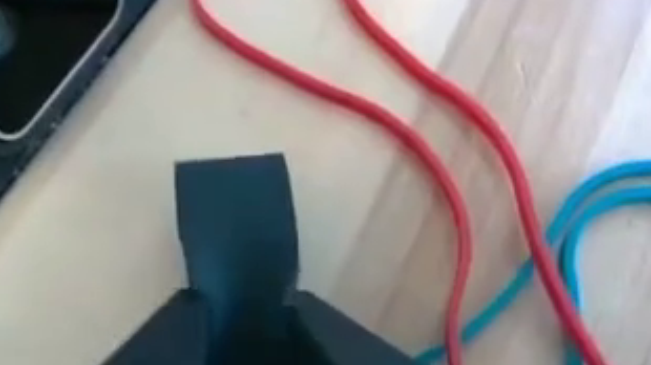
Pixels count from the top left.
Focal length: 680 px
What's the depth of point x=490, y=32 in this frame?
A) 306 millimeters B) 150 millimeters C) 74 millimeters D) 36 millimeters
B

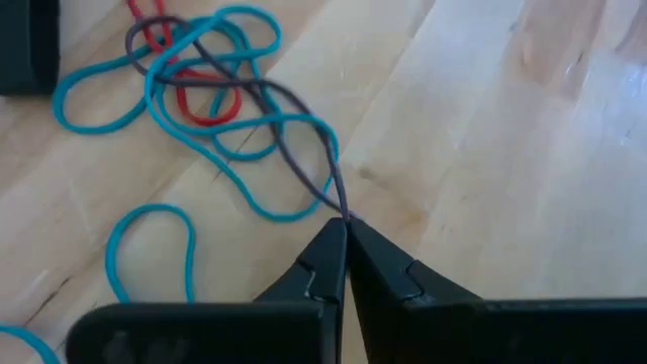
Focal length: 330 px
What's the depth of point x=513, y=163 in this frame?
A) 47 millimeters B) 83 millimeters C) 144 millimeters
C

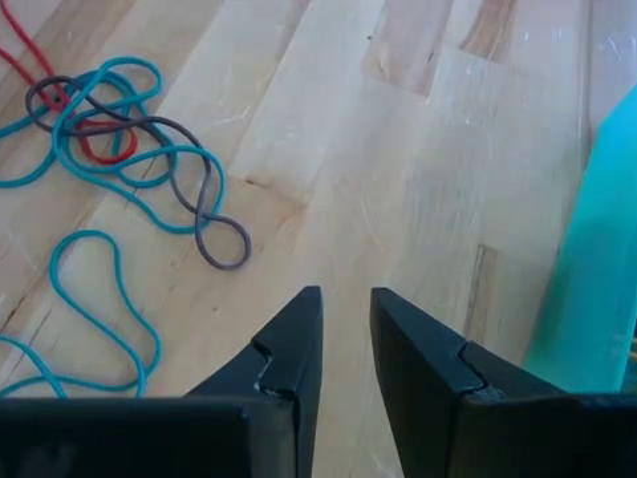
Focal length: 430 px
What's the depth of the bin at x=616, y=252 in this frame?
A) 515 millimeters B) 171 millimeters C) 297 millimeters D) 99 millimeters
B

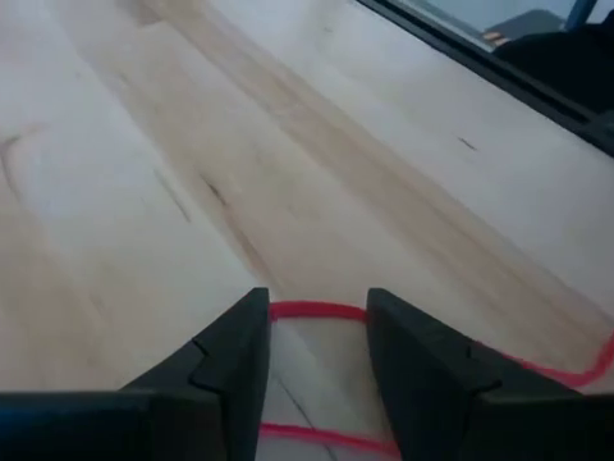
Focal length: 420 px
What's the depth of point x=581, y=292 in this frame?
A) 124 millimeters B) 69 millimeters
A

